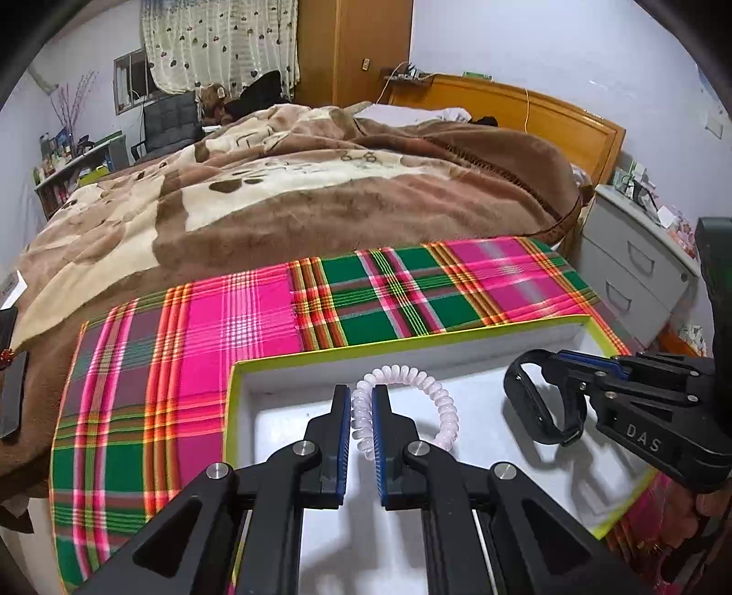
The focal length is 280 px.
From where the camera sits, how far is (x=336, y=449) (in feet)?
0.258

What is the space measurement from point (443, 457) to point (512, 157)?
846 mm

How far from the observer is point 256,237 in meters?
0.400

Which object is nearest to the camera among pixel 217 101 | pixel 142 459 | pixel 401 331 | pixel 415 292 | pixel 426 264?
pixel 142 459

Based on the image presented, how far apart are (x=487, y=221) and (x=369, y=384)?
0.472 m

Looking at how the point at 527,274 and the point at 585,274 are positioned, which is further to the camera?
the point at 585,274

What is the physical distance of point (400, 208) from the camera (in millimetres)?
496

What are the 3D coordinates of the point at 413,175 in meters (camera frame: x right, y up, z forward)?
(0.126, 0.358, 0.623)

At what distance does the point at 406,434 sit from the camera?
0.088m

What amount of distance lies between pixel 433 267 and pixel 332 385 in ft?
0.532

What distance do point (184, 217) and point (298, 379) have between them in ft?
1.628

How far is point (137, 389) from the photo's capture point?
155 millimetres

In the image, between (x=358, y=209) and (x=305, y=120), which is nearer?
(x=358, y=209)

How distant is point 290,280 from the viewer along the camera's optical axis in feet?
0.796

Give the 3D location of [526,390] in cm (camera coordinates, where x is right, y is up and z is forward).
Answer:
(9.2, -3.9, 13.5)

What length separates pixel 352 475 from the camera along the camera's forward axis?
135 mm

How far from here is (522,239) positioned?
0.329m

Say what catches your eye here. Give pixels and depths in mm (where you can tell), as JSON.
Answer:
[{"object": "wristband", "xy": [545, 408], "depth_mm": 126}, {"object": "shallow tray", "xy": [412, 341], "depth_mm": 164}, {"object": "bed", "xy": [320, 192], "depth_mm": 503}, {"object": "pale pink coil bracelet", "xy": [435, 394]}]
